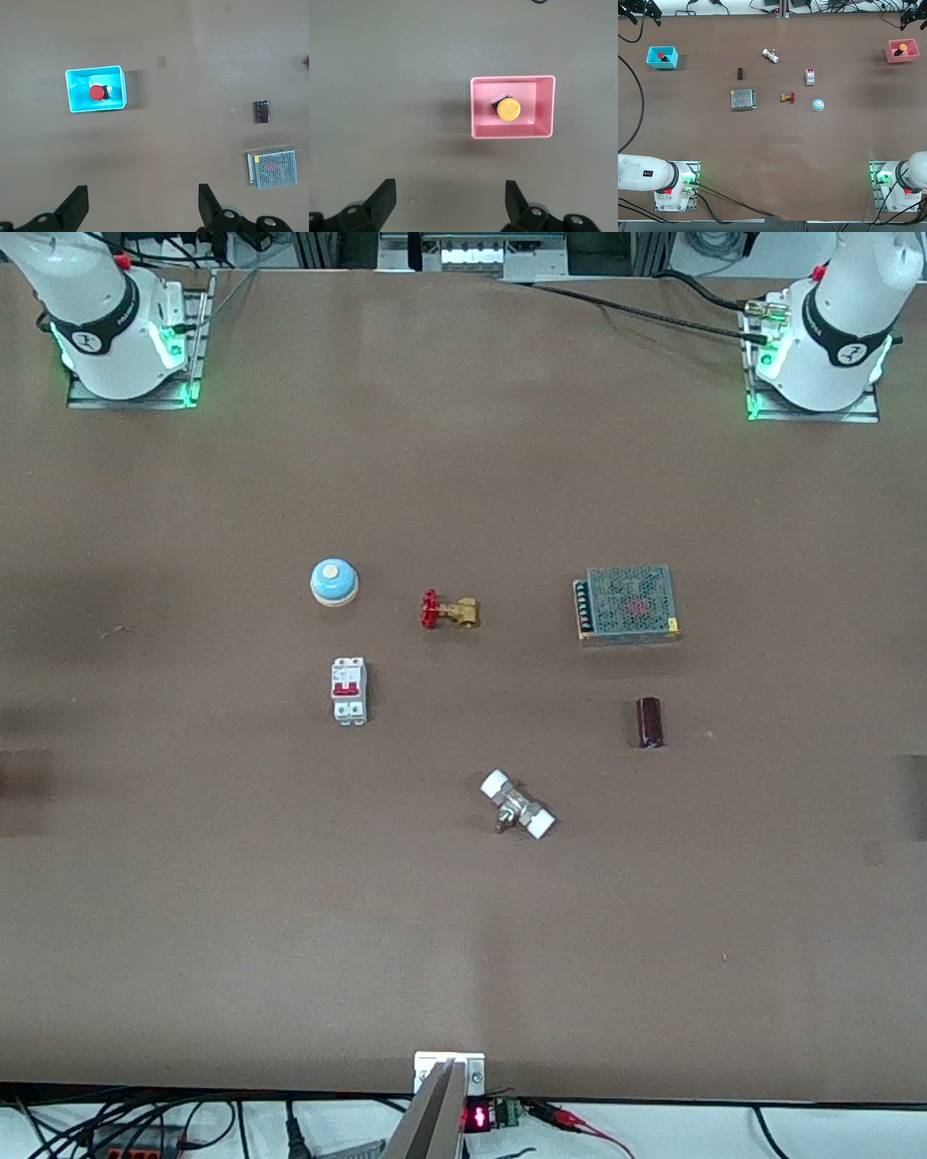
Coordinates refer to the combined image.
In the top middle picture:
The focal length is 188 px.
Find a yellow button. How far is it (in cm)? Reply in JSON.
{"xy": [508, 109], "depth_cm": 31.5}
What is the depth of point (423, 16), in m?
0.370
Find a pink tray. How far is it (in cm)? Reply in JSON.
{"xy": [544, 107], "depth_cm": 35.3}
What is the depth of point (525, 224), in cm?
9.4
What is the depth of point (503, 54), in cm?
37.9
